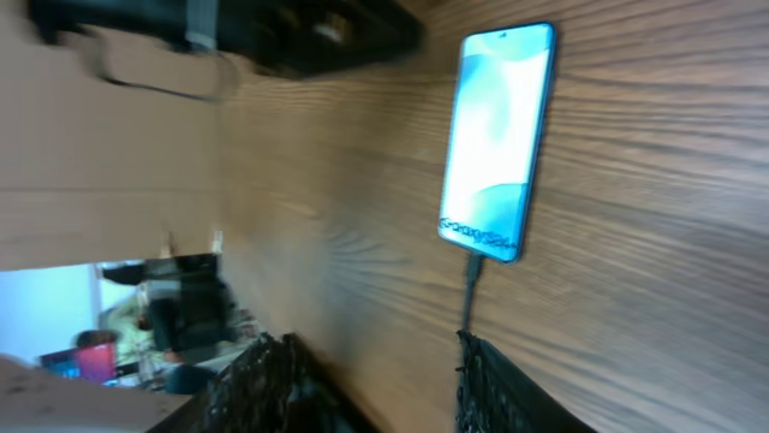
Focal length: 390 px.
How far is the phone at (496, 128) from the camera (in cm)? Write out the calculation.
Real size ≈ 15.6 cm
Opposite edges: (479, 252), (511, 27)
Size in the image = √((511 − 479)² + (252 − 27)²) = 227 px
Distance from the camera = focal length × real size / size in the image = 390 × 15.6 / 227 = 26.8 cm
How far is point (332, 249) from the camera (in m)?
0.47
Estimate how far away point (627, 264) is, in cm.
21.7
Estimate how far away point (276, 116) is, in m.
0.59
